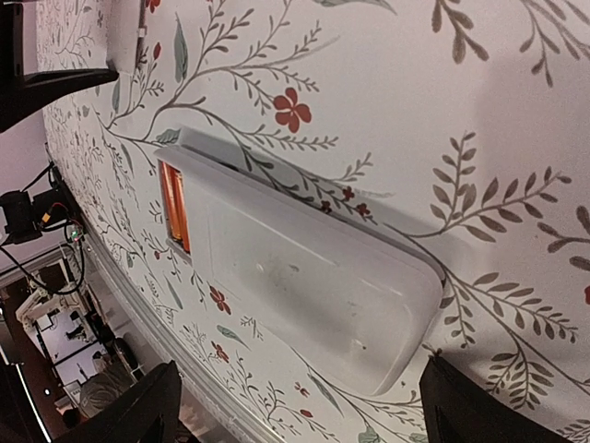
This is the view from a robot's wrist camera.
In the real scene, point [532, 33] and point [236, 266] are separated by 112mm, point to point.
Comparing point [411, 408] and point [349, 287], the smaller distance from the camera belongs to point [349, 287].
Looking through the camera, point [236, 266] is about 111mm away.
